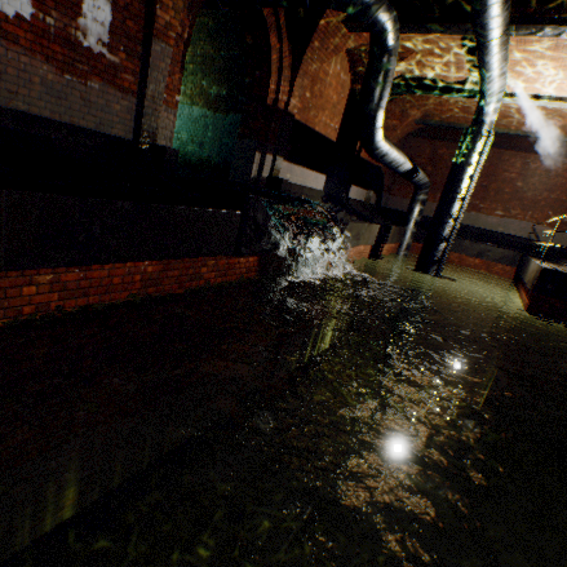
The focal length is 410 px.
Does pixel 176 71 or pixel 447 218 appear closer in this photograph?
pixel 176 71

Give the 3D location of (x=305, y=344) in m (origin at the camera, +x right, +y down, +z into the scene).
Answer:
(0.57, 1.81, 12.03)

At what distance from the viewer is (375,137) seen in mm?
10396

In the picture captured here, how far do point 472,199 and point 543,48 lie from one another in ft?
41.8

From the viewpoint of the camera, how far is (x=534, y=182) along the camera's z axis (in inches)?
872

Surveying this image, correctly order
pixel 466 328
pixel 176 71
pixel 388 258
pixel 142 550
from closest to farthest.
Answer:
pixel 142 550 → pixel 176 71 → pixel 388 258 → pixel 466 328

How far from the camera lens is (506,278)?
20846 mm

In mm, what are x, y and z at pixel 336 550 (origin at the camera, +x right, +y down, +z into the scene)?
(915, 4750, 7064)

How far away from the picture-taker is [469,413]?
12.3 m

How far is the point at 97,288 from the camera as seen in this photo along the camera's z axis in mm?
4408

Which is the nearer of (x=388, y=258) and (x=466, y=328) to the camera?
(x=388, y=258)

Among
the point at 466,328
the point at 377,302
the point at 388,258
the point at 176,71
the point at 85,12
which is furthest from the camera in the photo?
the point at 466,328

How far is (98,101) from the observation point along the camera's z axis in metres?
6.32

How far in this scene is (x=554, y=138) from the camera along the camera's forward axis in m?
17.5

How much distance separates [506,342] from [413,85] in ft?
28.1

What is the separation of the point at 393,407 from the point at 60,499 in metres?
10.4

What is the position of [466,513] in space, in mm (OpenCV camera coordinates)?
(4014, 5149, 9310)

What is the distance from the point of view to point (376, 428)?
1144cm

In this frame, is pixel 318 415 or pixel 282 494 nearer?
pixel 282 494

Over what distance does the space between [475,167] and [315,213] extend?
20.5ft

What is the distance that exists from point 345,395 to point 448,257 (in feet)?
39.3

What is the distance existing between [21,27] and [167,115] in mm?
2741

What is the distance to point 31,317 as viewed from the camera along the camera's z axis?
12.2 ft
